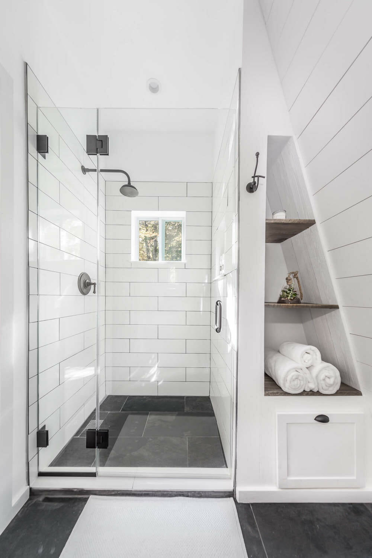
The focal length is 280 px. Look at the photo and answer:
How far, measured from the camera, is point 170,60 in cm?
181

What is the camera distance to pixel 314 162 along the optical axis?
1.33 m

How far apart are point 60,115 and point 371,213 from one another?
1.68m

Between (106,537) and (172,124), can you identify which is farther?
(172,124)

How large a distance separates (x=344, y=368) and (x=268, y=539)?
899 mm

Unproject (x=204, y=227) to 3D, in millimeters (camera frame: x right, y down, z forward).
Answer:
(106, -304, 1628)

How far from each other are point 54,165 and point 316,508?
7.57 feet

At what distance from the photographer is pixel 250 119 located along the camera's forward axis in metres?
1.46

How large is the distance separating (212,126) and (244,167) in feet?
1.17

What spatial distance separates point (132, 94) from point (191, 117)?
31.5 inches

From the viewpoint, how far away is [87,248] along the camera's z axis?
1602 millimetres

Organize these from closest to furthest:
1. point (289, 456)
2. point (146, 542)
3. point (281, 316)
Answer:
1. point (146, 542)
2. point (289, 456)
3. point (281, 316)

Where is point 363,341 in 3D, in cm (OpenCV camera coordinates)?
(88, 31, 137)

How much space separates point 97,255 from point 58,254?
0.79 ft

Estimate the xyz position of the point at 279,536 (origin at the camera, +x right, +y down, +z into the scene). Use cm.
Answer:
(42, 115, 124)

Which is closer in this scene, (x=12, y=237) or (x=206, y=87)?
(x=12, y=237)

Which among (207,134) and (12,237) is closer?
(12,237)

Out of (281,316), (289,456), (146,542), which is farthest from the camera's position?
(281,316)

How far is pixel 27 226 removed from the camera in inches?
58.6

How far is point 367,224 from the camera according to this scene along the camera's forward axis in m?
1.13

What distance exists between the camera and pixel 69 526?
1.27m

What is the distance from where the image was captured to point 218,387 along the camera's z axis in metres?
1.65

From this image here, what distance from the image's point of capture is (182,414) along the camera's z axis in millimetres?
1631
